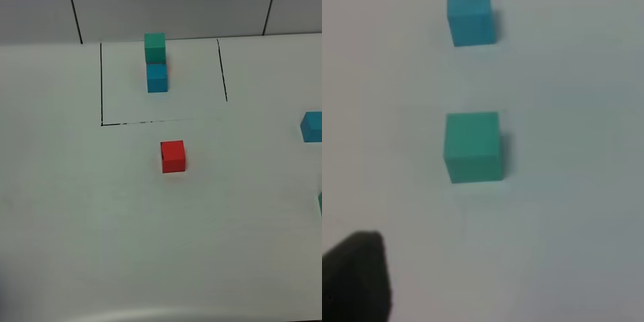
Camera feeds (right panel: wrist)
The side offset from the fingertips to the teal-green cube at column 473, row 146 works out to fifty-four millimetres to the left.
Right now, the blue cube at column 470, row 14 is three hundred eighty-three millimetres from the gripper tips.
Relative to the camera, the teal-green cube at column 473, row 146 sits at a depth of three hundred eighty-three millimetres.
